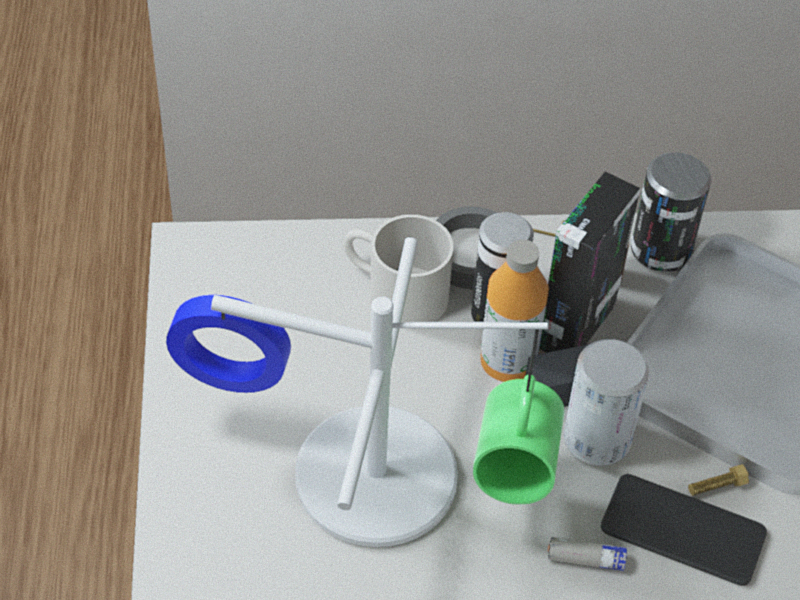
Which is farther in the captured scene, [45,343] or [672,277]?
[45,343]

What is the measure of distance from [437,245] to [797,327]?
0.383 meters

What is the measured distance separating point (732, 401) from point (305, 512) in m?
0.442

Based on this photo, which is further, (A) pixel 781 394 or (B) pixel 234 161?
(B) pixel 234 161

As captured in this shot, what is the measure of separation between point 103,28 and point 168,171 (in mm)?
1072

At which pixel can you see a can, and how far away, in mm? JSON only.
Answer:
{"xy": [605, 401], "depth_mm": 1466}

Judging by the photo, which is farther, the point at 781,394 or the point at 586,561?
the point at 781,394

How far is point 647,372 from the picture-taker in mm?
1474

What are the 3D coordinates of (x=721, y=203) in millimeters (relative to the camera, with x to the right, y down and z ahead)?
(434, -130, 2167)

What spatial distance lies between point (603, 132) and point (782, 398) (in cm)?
55.6

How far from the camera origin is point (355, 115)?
2.001m

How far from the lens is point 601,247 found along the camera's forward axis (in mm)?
1511

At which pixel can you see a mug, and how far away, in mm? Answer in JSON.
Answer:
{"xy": [429, 256], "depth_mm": 1674}

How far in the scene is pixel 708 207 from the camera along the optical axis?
2172 mm

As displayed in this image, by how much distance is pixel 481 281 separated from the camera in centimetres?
159.6

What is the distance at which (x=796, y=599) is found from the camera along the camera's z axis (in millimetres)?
1466

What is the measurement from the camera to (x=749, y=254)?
1.716 meters

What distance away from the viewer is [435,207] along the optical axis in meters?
2.141

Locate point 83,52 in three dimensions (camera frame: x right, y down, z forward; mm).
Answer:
(-590, -462, 2994)
